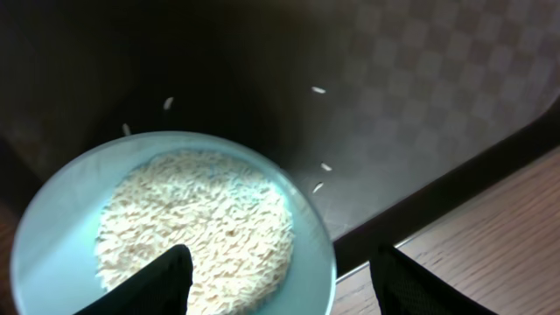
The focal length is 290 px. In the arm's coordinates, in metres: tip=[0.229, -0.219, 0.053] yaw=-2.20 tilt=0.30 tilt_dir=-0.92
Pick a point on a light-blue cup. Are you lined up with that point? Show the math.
Light-blue cup: pixel (55, 281)
Where the gripper would land: (271, 208)
Gap right in the image: about -0.087 m
Gap up in the image: about -0.019 m
Image right, in the arm's axes = (cos(yaw), sin(yaw)) = (cos(-2.20), sin(-2.20)) = (-0.589, -0.808)
Image up, in the arm's axes = (-sin(yaw), cos(yaw)) = (0.808, -0.589)
Move = gap right * image right + gap up * image up = -0.087 * (-0.589, -0.808) + (-0.019) * (0.808, -0.589) = (0.036, 0.081) m
New position = tip + move = (0.229, -0.219) + (0.036, 0.081) = (0.265, -0.138) m
Length of the move = sqrt(0.036^2 + 0.081^2) = 0.089 m
Lined up (within 0.02 m)? 0.089 >= 0.02, so no
